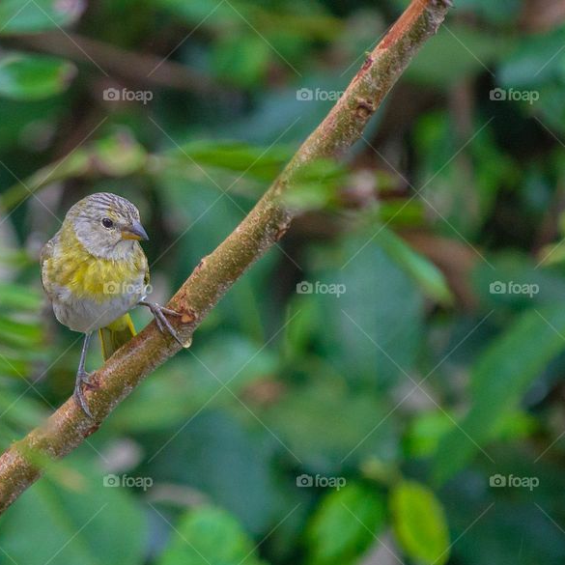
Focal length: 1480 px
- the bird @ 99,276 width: 4.5 cm
